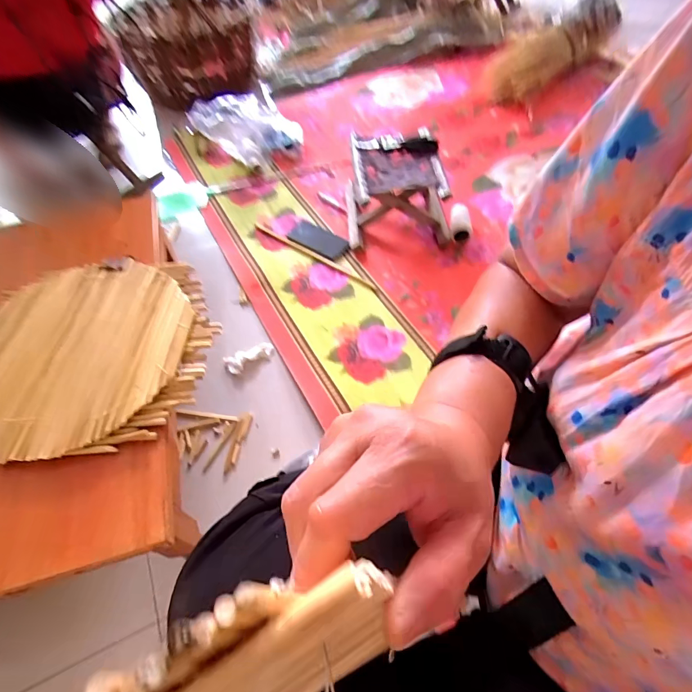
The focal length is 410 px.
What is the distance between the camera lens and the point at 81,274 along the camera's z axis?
2.279 feet

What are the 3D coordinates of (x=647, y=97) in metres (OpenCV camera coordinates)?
(0.144, -0.118, 0.194)

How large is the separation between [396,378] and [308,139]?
0.90m

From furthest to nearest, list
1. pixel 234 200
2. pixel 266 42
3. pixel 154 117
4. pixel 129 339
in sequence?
pixel 266 42 → pixel 154 117 → pixel 234 200 → pixel 129 339

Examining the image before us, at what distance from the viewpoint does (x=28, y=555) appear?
47.1 cm

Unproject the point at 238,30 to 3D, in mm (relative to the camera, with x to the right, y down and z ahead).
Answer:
(-346, -1018, 1313)

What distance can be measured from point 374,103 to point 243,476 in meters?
1.34

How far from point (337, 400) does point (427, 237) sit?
543 millimetres

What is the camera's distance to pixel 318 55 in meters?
1.53

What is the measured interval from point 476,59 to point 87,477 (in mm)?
1728

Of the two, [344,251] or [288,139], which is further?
[288,139]

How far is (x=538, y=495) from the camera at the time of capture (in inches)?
11.61

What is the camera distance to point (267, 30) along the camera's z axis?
1659mm

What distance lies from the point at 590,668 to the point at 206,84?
5.642 feet

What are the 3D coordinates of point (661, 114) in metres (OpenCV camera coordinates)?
(0.149, -0.110, 0.193)

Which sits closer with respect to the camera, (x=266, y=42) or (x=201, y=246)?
(x=201, y=246)

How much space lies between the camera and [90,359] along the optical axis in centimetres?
60.0

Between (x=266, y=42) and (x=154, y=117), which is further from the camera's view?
(x=266, y=42)

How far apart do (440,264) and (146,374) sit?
71.0 centimetres

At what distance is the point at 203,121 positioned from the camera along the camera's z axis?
3.785 ft

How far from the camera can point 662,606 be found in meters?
0.20

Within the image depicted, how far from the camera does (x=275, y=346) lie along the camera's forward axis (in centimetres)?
89.6

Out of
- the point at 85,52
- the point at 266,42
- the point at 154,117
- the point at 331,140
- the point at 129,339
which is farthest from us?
the point at 266,42
